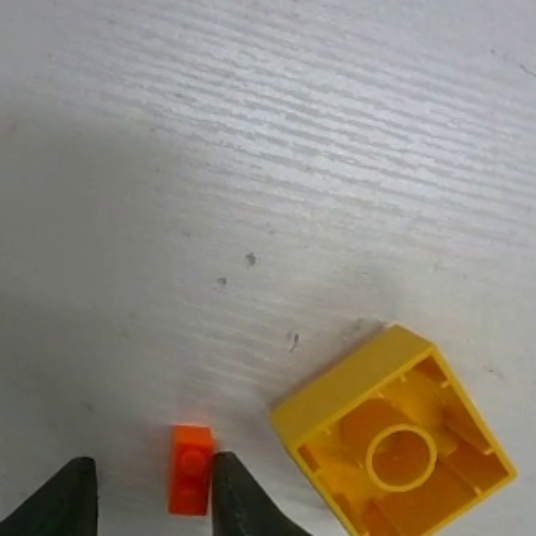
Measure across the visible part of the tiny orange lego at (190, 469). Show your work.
Real size ~ 1.9 cm
Edge pixels: (187, 517), (194, 423)
Apparent size = sqrt((194 - 187)**2 + (517 - 423)**2) = 94 px
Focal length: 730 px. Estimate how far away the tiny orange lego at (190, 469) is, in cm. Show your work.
Depth = focal length * real size / apparent size = 730 * 1.9 / 94 = 14.8 cm
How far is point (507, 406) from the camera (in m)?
0.154
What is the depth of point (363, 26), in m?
0.132
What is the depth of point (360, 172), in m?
0.139
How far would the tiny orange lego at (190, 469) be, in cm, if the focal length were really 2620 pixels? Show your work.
Depth = focal length * real size / apparent size = 2620 * 1.9 / 94 = 53.0 cm
